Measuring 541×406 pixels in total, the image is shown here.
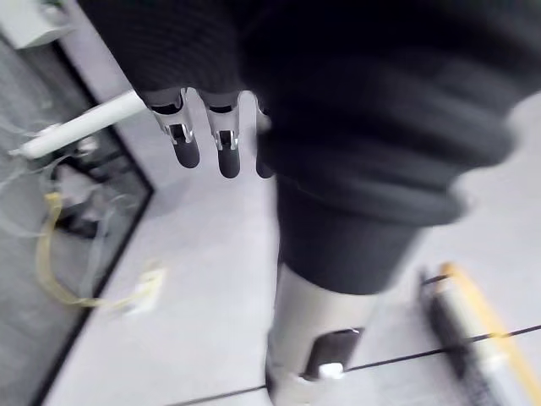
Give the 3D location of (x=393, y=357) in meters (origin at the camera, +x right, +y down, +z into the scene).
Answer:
(0.215, 0.270, 0.472)

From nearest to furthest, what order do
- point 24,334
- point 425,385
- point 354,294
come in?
point 354,294, point 425,385, point 24,334

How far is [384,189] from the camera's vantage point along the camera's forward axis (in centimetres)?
6.3

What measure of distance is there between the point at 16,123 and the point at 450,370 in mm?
1318

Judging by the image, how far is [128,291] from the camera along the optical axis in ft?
2.514

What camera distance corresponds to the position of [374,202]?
6.3 centimetres

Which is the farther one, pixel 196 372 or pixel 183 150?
pixel 196 372

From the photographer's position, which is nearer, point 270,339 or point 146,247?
point 270,339

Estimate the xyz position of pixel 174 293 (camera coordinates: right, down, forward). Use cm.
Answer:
(-29.0, 23.2, 71.8)

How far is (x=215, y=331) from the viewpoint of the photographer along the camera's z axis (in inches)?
23.55

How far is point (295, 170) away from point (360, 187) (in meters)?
0.016

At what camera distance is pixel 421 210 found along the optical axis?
66 millimetres

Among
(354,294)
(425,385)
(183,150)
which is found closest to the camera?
(354,294)

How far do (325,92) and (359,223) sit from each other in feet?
0.089

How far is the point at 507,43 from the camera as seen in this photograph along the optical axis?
4.5 centimetres

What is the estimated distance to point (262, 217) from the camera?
2.925 feet

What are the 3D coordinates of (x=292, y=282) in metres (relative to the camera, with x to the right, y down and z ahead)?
(0.004, 0.018, 0.064)

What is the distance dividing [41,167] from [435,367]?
1.249 meters

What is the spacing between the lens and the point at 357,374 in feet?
1.519

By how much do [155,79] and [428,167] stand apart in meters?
0.072

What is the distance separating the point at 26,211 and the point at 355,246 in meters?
1.125

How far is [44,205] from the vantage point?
2.856 feet

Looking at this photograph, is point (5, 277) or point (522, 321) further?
point (5, 277)
